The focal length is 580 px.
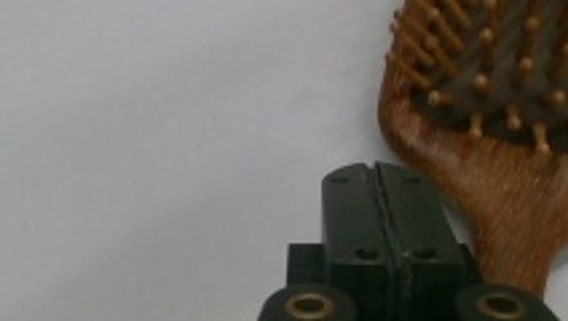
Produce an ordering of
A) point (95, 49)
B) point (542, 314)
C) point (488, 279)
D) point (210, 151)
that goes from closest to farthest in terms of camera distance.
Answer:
point (542, 314), point (488, 279), point (210, 151), point (95, 49)

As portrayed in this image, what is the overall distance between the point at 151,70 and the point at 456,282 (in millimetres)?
137

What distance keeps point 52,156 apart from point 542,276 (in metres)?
0.139

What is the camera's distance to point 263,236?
6.22 inches

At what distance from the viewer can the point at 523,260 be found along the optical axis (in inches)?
4.74

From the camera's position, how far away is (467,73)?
138 millimetres

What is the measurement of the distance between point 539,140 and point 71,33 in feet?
0.500

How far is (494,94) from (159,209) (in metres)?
0.094

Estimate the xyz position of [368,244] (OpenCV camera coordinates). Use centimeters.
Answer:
(1.2, 1.2, 8.3)

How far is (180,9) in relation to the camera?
20.0cm

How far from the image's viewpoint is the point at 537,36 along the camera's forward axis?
0.451ft

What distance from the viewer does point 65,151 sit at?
17.8 centimetres

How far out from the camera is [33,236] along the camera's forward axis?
16.6 cm

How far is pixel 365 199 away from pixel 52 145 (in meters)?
0.118

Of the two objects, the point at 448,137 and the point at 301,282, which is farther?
the point at 448,137

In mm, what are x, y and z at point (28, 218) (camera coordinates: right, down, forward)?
(-73, 17, 169)

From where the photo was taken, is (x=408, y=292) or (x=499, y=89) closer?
(x=408, y=292)

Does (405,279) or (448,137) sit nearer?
(405,279)

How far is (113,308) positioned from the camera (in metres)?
0.153

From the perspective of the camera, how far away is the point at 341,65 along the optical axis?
182 mm

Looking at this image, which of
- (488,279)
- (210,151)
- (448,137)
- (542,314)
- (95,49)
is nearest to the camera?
(542,314)

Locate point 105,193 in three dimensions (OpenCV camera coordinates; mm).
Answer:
(-51, 10, 170)

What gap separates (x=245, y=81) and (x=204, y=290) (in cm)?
6.6
